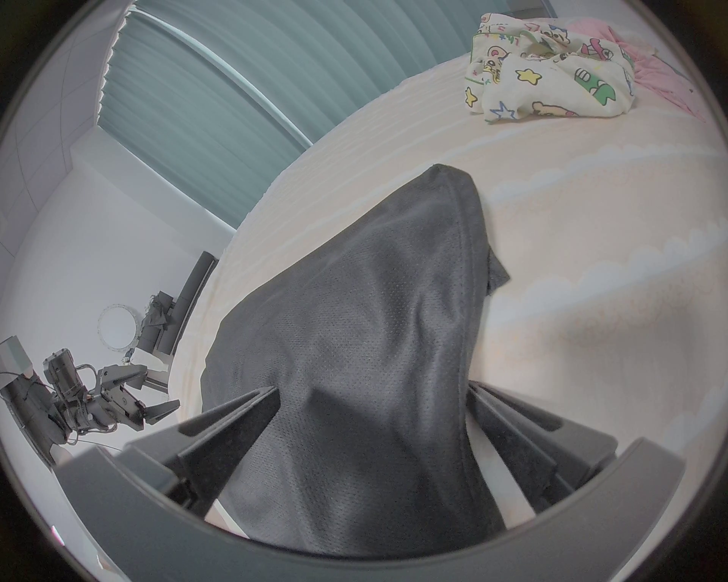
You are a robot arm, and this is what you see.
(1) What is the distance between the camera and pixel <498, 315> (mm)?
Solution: 78 millimetres
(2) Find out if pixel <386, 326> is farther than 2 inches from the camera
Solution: yes
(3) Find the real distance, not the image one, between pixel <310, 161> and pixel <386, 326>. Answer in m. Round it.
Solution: 0.75 metres
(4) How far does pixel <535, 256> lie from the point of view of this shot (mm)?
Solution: 76 millimetres
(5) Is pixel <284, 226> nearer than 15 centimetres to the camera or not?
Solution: no
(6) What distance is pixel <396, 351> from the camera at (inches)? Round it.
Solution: 3 inches
